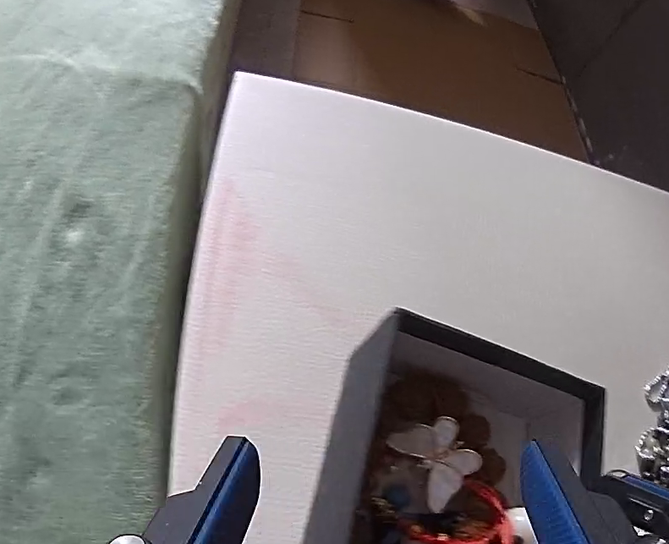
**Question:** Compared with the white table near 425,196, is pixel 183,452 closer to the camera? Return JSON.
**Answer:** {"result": true}

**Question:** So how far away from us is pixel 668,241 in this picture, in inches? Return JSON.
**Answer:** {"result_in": 13.2}

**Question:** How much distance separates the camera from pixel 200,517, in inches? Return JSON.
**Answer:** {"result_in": 3.3}

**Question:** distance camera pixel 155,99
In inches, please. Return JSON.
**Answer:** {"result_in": 10.7}

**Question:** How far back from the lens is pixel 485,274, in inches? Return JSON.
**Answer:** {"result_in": 10.8}

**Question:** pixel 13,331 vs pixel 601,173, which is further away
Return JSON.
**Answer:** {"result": "pixel 601,173"}

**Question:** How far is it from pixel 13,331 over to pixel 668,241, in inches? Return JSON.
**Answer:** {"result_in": 16.5}

